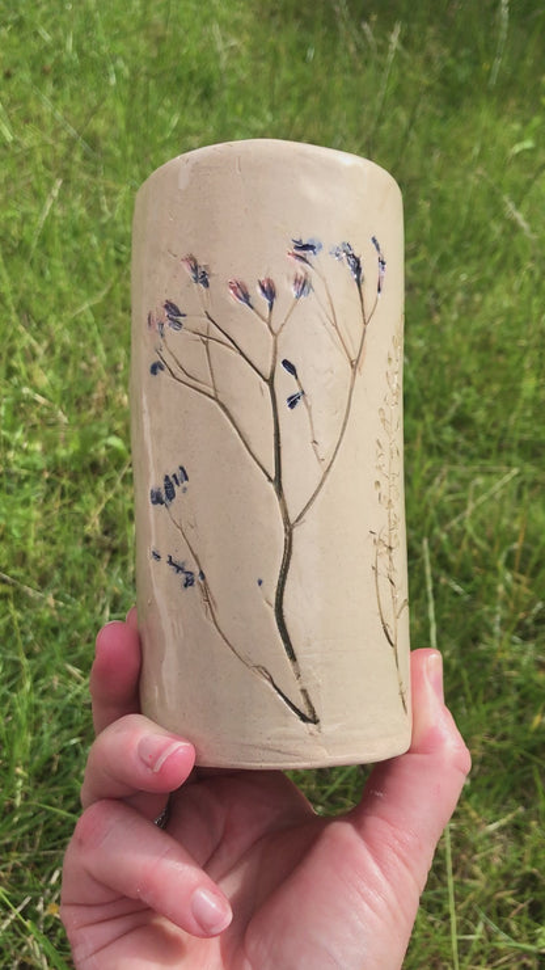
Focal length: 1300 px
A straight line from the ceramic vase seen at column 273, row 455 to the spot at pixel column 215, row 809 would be 11.6 cm long.
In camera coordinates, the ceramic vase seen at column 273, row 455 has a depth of 31.6 cm.
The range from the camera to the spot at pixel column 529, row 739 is 46.6 cm.
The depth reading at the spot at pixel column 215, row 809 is 37.3 cm.
